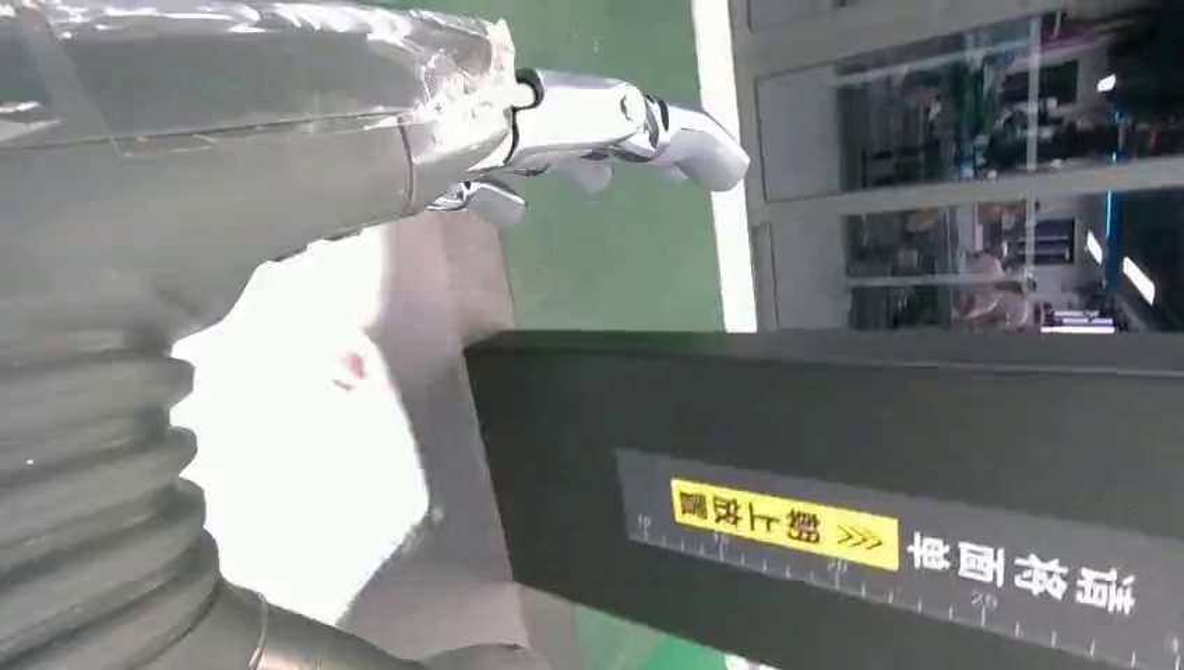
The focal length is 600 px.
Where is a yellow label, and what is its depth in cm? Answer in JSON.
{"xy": [852, 536], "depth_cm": 22.6}
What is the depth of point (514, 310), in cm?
37.4
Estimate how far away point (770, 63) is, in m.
2.28
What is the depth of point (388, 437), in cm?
28.8
